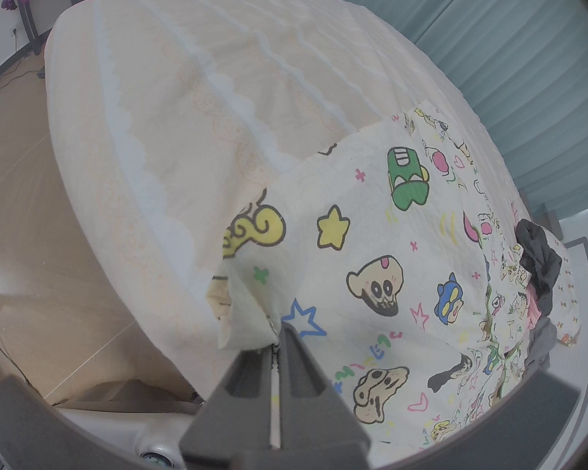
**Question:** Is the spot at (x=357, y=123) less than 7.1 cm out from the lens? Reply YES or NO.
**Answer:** NO.

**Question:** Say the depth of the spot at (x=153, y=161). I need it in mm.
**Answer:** 82 mm.

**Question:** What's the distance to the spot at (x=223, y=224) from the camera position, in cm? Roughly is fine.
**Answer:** 9 cm.

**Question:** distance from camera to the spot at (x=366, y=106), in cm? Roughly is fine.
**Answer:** 17 cm.

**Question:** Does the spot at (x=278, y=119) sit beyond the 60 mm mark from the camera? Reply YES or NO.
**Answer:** YES.

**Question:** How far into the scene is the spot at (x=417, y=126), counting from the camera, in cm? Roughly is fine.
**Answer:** 20 cm.

